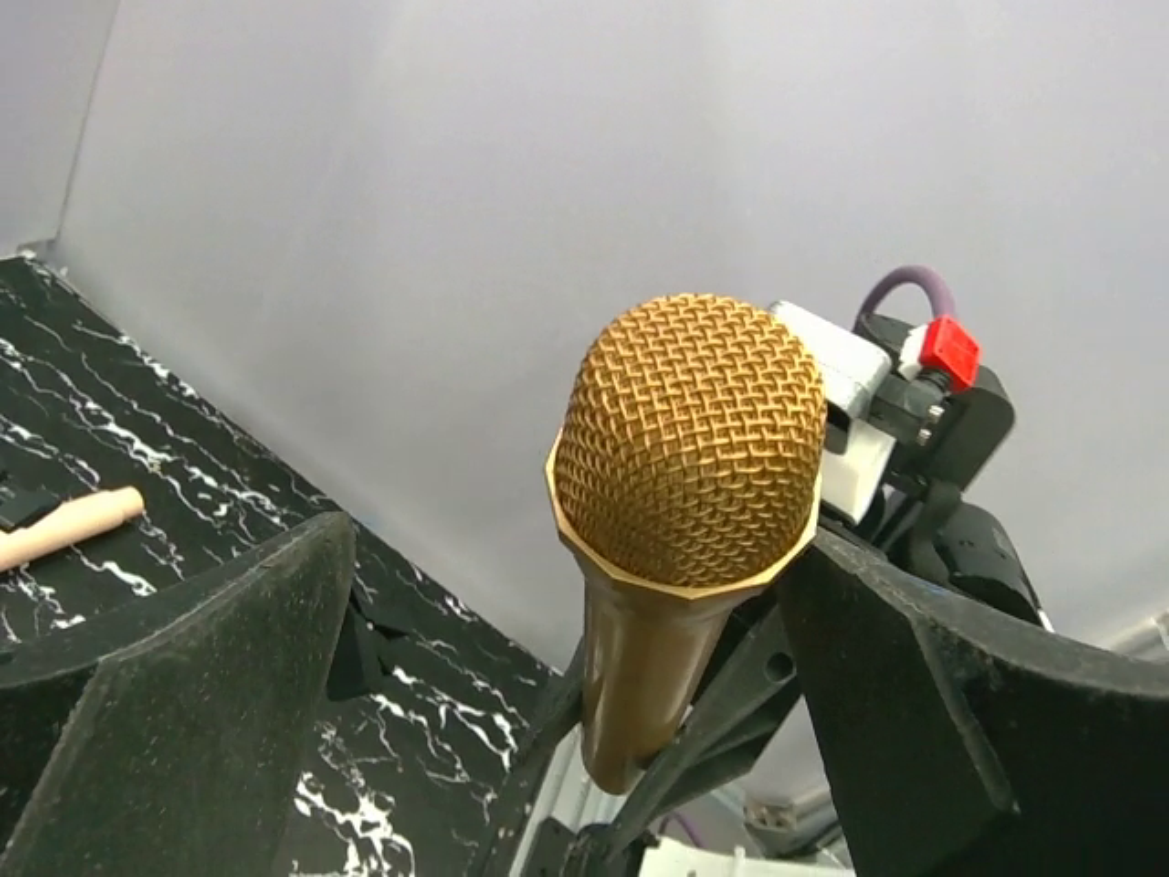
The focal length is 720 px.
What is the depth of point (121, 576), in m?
0.571
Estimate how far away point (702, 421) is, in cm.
10.7
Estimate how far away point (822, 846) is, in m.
0.811
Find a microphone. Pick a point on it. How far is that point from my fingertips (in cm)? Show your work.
Where the fingertips would meet: pixel (562, 532), depth ≈ 14.9 cm
Microphone: pixel (684, 461), depth ≈ 10.6 cm
Forward = object depth − fingertip depth = 10.6 − 14.9 = -4.3 cm
Right of the fingertips ≈ 1.8 cm
Down from the fingertips ≈ -1.6 cm
Straight-line distance = √(forward² + right² + down²) = √((-4.3)² + 1.8² + (-1.6)²) = 4.9 cm
